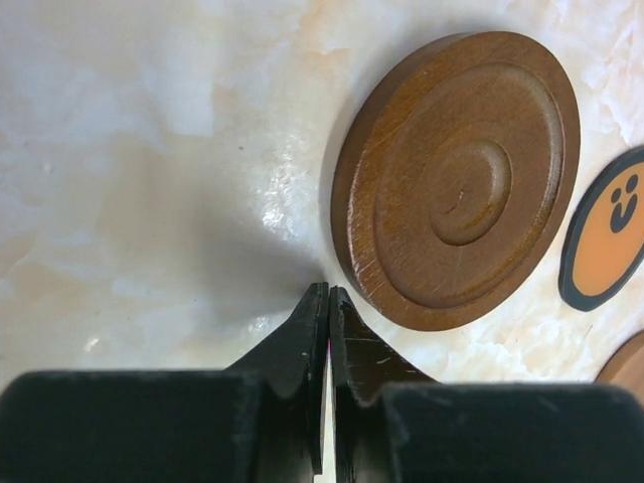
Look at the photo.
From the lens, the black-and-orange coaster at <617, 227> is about 0.226 meters away.
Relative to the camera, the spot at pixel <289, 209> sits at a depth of 0.136 meters.
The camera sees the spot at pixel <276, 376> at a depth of 0.075 meters.
